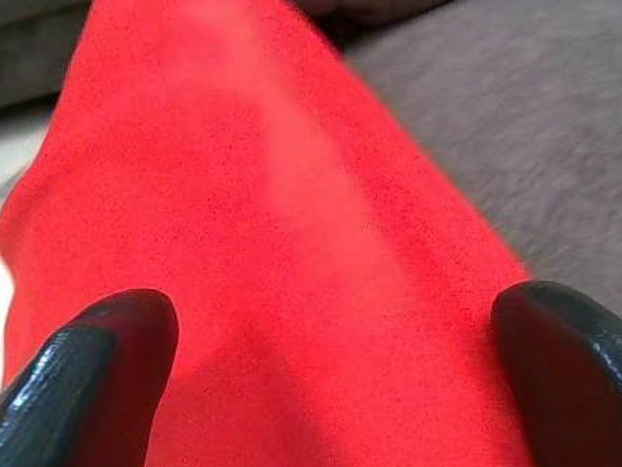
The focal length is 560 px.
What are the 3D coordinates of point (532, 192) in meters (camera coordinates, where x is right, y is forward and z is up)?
(0.064, 0.165, 0.012)

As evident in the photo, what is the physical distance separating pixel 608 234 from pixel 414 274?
0.068 meters

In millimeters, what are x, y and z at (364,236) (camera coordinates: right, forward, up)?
(11, 117, -1)

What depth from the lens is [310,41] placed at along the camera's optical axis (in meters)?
0.196

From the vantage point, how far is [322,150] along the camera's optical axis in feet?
0.434

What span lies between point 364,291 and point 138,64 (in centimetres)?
13.7

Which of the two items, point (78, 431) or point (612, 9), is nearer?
point (78, 431)

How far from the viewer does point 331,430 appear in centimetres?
10.4

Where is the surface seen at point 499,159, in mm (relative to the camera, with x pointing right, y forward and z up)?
(59, 178, 23)

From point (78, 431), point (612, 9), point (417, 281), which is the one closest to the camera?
point (78, 431)

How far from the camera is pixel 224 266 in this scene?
0.441ft

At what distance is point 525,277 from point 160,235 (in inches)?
3.76

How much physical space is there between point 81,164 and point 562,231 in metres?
0.160

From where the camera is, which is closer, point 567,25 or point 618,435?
point 618,435

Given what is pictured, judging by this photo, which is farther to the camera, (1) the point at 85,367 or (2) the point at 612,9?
(2) the point at 612,9

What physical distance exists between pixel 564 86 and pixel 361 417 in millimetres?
140

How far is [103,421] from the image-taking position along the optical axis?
0.067 meters

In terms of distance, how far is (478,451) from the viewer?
0.091 metres

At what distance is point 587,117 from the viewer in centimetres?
17.7

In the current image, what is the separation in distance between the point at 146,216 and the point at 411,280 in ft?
0.285

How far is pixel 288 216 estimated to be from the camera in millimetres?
126

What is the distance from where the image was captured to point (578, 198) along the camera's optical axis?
159 mm

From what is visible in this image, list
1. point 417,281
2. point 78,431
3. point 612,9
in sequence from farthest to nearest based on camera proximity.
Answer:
point 612,9 > point 417,281 > point 78,431
